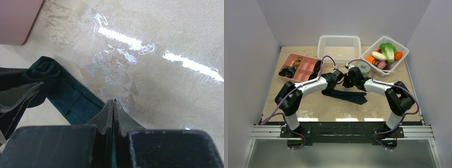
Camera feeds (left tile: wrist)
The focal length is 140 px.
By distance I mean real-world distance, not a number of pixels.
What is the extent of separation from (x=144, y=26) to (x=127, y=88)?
84 mm

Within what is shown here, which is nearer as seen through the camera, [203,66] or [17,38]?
[203,66]

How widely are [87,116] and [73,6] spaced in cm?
17.1

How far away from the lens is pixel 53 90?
0.744 ft

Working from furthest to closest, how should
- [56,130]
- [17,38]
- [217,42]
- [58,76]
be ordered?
[17,38] → [58,76] → [217,42] → [56,130]

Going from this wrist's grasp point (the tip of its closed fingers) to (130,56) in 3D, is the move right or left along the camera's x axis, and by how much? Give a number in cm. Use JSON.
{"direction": "right", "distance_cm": 2.3}

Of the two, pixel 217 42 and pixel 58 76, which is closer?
pixel 217 42

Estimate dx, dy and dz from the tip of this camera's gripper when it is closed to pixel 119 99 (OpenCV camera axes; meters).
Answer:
(0.008, 0.002, 0.049)

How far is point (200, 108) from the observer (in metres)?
0.162

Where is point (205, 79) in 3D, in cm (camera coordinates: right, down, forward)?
(10.5, -0.8, 15.7)

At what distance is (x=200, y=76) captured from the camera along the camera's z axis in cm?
15.9

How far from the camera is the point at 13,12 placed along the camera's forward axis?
20.4 cm

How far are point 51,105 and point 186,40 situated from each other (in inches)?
9.24

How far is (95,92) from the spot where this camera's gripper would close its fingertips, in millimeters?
70

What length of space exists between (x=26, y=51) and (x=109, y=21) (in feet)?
0.569

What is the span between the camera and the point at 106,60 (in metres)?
0.200

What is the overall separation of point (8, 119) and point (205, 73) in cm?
21.6

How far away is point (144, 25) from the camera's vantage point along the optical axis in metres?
0.176

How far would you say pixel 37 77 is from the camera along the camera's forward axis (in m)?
0.180

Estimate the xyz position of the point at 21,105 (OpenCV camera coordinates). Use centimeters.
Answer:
(-9.9, 2.1, 14.4)

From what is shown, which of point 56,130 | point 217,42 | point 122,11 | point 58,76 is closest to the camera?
point 56,130

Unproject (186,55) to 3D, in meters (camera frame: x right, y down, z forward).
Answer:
(0.084, -0.037, 0.162)

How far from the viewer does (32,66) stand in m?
0.191

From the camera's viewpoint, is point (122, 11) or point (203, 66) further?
point (122, 11)

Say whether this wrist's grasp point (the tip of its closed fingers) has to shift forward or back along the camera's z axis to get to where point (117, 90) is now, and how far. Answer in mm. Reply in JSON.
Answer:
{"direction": "forward", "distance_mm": 49}

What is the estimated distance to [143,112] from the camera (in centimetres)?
18.8

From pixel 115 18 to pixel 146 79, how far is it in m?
0.093
